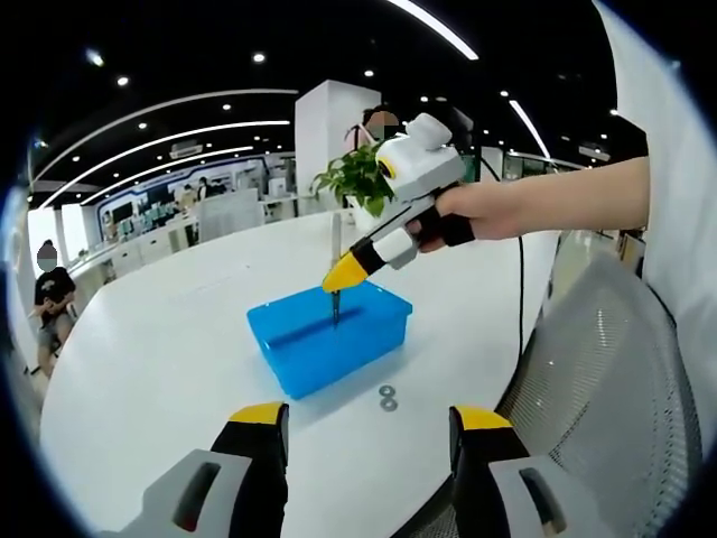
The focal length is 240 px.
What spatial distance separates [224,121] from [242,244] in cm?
443.2

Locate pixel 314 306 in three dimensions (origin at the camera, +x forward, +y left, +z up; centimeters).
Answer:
(32.0, 7.9, -1.9)

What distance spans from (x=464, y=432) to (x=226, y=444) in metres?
0.09

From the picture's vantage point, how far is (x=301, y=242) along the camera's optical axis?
0.73 metres

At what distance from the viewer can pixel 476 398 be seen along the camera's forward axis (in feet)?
0.69

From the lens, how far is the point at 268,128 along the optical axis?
151.56 inches

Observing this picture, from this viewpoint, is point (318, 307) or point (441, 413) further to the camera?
point (318, 307)

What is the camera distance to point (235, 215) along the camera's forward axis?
147.4 centimetres

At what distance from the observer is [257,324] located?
0.27m

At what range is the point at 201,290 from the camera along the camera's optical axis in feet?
1.45

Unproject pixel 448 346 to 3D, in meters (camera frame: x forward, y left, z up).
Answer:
(0.287, -0.099, -0.069)

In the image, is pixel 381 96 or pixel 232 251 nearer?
pixel 232 251

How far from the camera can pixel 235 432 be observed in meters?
0.07

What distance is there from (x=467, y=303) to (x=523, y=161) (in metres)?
5.65

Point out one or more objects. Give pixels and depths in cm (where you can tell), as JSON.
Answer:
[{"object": "container", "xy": [326, 330], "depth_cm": 31.9}, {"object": "mesh office chair", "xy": [627, 371]}]

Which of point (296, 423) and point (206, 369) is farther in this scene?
point (206, 369)

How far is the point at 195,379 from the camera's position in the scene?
0.22 m

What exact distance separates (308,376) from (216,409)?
0.12 meters
